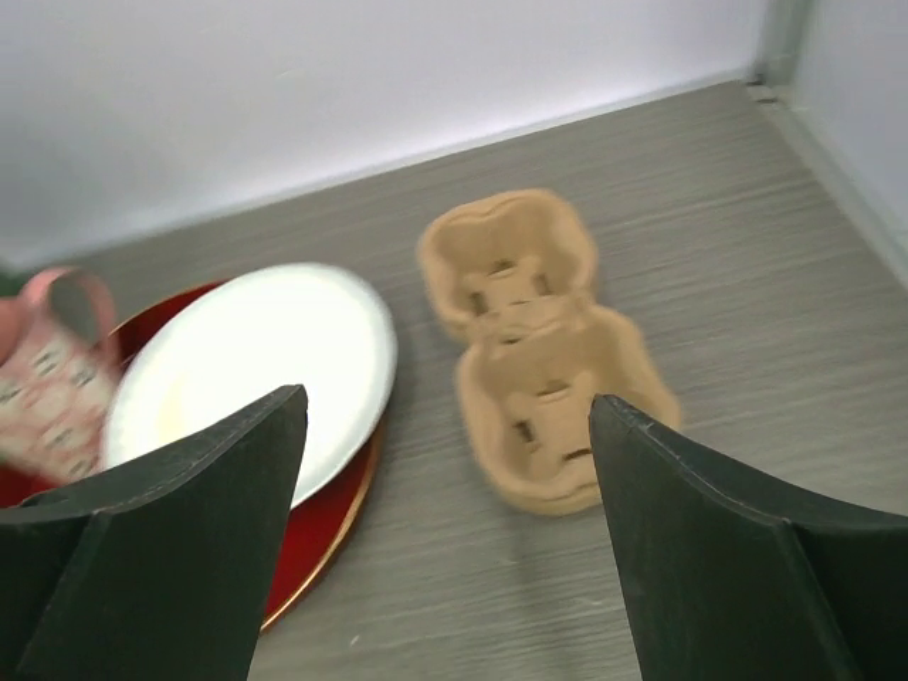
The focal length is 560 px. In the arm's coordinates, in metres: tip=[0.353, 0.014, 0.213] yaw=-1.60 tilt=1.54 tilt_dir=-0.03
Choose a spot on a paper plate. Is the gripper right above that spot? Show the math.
Paper plate: pixel (307, 325)
Where the gripper would land: (541, 591)
Error right in the picture ≈ -0.151 m
Error up in the picture ≈ 0.186 m
Picture right, in the arm's axes = (cos(yaw), sin(yaw)) = (cos(-1.60), sin(-1.60)) = (-0.029, -1.000)
Picture up, in the arm's axes = (-sin(yaw), cos(yaw)) = (1.000, -0.029)
Move = error right × picture right + error up × picture up = -0.151 × (-0.029, -1.000) + 0.186 × (1.000, -0.029) = (0.190, 0.146) m
New position = tip + move = (0.353, 0.014) + (0.190, 0.146) = (0.543, 0.160) m
Distance to move = √(0.190² + 0.146²) = 0.240 m
Lined up (within 0.02 m)? 0.240 ≥ 0.02, so no
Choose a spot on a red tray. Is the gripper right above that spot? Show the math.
Red tray: pixel (319, 524)
Where the gripper would land: (541, 591)
Error right in the picture ≈ -0.130 m
Error up in the picture ≈ 0.044 m
Picture right, in the arm's axes = (cos(yaw), sin(yaw)) = (cos(-1.60), sin(-1.60)) = (-0.029, -1.000)
Picture up, in the arm's axes = (-sin(yaw), cos(yaw)) = (1.000, -0.029)
Move = error right × picture right + error up × picture up = -0.130 × (-0.029, -1.000) + 0.044 × (1.000, -0.029) = (0.048, 0.129) m
New position = tip + move = (0.353, 0.014) + (0.048, 0.129) = (0.401, 0.143) m
Distance to move = √(0.048² + 0.129²) = 0.138 m
Lined up (within 0.02 m)? 0.138 ≥ 0.02, so no
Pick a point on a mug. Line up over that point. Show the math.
Mug: pixel (58, 382)
Where the gripper would land: (541, 591)
Error right in the picture ≈ -0.288 m
Error up in the picture ≈ 0.120 m
Picture right, in the arm's axes = (cos(yaw), sin(yaw)) = (cos(-1.60), sin(-1.60)) = (-0.029, -1.000)
Picture up, in the arm's axes = (-sin(yaw), cos(yaw)) = (1.000, -0.029)
Move = error right × picture right + error up × picture up = -0.288 × (-0.029, -1.000) + 0.120 × (1.000, -0.029) = (0.128, 0.285) m
New position = tip + move = (0.353, 0.014) + (0.128, 0.285) = (0.481, 0.299) m
Distance to move = √(0.128² + 0.285²) = 0.312 m
Already lined up (within 0.02 m)? 0.312 ≥ 0.02, so no
